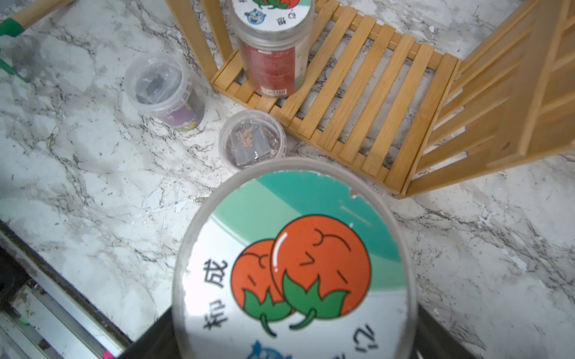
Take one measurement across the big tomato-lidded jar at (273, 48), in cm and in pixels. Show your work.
Real span: about 7.4 cm
Opposite edges: (239, 48), (309, 48)
Apparent span = 309 - 239 = 70 px
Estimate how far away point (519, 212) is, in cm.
25.7
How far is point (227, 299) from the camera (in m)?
0.066
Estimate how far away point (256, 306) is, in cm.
6.5
